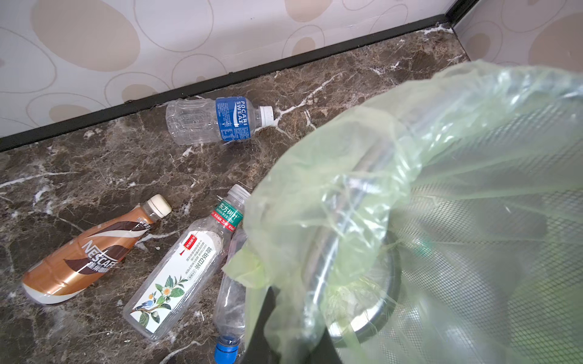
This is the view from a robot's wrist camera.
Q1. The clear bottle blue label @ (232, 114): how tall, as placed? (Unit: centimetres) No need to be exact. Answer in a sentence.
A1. It's 6 centimeters tall.

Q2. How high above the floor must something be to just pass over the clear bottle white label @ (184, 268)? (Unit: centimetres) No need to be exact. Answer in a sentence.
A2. It reaches 6 centimeters.

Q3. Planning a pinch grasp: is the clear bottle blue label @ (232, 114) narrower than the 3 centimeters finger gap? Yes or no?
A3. No.

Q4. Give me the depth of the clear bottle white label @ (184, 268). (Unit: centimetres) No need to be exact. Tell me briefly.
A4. Close to 26 centimeters.

